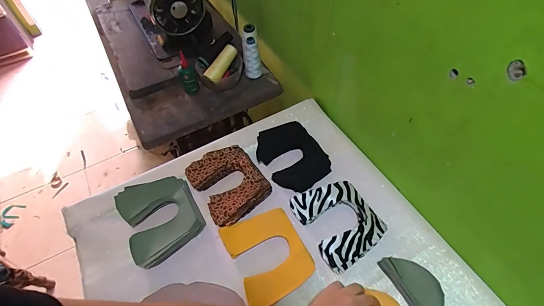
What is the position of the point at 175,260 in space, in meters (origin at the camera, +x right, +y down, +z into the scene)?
(-0.179, 0.199, 0.594)

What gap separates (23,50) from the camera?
218.0cm

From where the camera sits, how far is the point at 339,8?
0.599 meters

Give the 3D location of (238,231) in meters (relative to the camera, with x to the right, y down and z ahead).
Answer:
(-0.063, 0.145, 0.600)

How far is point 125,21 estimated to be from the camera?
108.1cm

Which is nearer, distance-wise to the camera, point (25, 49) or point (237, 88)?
point (237, 88)

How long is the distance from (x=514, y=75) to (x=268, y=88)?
0.570 meters

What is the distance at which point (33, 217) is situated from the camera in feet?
4.958

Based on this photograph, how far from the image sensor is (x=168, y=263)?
592 millimetres

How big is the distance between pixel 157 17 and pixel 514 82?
0.767 metres

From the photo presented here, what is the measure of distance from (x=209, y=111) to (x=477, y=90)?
1.885 feet

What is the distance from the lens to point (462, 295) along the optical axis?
0.543 m

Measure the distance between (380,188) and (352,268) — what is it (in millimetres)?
189

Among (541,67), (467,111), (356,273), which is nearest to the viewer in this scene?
(541,67)

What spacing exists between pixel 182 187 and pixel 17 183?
154.2 cm

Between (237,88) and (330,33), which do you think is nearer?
(330,33)

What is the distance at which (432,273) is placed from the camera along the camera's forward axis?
0.566m

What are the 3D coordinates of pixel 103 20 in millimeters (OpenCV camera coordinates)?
(-557, -439, 1032)

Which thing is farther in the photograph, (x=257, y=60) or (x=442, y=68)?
(x=257, y=60)

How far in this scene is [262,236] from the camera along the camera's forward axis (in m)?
0.590

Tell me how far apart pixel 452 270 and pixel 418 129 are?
253 mm

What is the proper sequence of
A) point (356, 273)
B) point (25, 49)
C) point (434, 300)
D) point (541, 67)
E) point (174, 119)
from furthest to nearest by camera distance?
1. point (25, 49)
2. point (174, 119)
3. point (356, 273)
4. point (434, 300)
5. point (541, 67)

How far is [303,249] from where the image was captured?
56.9cm
